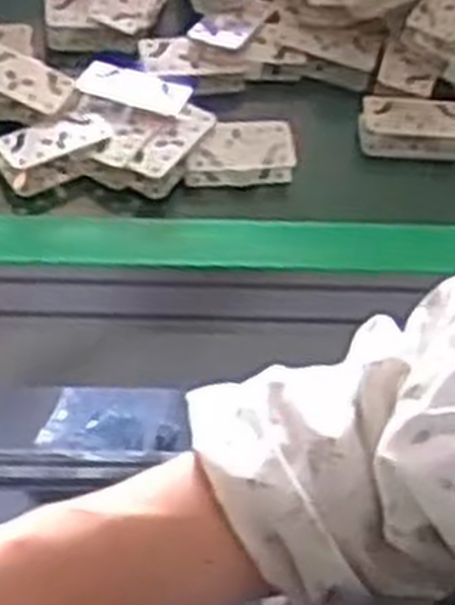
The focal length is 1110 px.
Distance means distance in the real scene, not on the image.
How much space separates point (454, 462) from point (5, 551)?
149mm

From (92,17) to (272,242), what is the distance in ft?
0.796

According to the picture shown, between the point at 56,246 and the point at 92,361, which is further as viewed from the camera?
the point at 92,361

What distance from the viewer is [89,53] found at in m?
0.889

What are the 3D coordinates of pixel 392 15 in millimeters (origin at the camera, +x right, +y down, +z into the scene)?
(123, -215, 898)

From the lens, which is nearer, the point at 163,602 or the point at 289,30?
the point at 163,602

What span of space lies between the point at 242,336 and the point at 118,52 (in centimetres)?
24.0

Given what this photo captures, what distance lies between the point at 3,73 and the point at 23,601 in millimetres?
550

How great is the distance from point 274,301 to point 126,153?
14.9 centimetres

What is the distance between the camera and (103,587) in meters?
0.374

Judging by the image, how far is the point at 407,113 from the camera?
0.871 metres

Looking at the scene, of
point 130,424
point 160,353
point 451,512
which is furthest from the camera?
point 130,424

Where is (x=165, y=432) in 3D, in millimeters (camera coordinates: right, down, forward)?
(-89, 188, 1595)

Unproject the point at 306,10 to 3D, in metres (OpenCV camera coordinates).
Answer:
(0.059, -0.221, 0.901)

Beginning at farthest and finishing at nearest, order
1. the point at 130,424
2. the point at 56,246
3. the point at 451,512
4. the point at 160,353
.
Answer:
the point at 130,424
the point at 160,353
the point at 56,246
the point at 451,512

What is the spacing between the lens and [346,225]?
806 mm

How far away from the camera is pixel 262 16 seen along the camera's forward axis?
0.908 m

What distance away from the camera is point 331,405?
0.466 m

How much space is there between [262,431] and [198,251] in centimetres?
37.7

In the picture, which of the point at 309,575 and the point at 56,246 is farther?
the point at 56,246

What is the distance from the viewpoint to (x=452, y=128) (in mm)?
875

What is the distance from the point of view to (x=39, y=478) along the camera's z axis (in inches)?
57.33

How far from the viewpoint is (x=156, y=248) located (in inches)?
30.68
